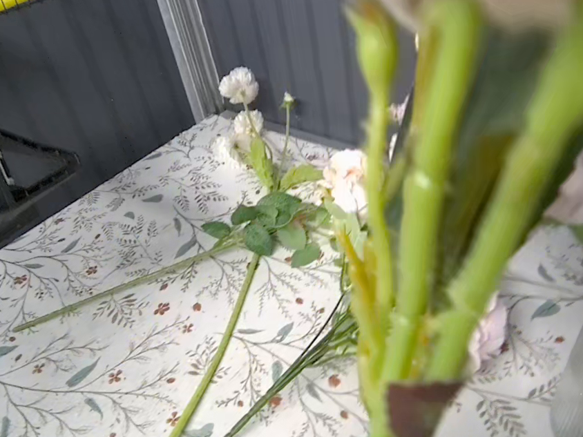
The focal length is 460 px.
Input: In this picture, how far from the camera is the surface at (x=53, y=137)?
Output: 715 mm
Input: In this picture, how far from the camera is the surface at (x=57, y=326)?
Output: 529 mm
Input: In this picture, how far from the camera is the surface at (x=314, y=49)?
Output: 654 mm
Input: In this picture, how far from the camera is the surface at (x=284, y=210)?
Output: 535 mm
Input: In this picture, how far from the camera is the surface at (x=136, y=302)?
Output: 533 mm
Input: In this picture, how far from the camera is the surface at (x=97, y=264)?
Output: 595 mm
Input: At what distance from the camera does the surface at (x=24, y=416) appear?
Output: 451 mm
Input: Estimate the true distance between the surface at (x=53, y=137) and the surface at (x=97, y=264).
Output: 231 mm
